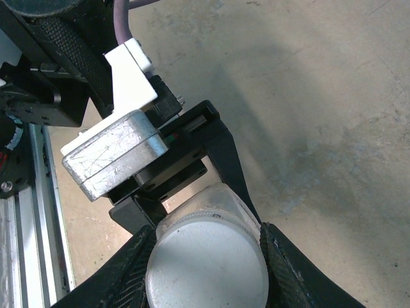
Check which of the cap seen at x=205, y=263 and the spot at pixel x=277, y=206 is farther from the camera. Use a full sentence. Out of the cap seen at x=205, y=263 and the spot at pixel x=277, y=206, the one further from the camera is the spot at pixel x=277, y=206.
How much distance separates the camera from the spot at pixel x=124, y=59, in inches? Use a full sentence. Seen from the camera, the spot at pixel x=124, y=59 lies at a depth of 4.5 inches.
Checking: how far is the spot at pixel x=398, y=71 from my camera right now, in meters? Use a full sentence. The camera is separated from the spot at pixel x=398, y=71 by 0.278 meters.
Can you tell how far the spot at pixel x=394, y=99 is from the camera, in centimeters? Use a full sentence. The distance between the lens and the spot at pixel x=394, y=99 is 26.9 centimeters.
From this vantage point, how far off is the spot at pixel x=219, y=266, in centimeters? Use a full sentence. From where the picture was taken, the spot at pixel x=219, y=266 is about 7.9 centimeters away.
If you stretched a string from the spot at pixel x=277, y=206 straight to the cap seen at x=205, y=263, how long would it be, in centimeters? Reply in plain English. Straight-line distance, the spot at pixel x=277, y=206 to the cap seen at x=205, y=263: 19.9 centimeters.
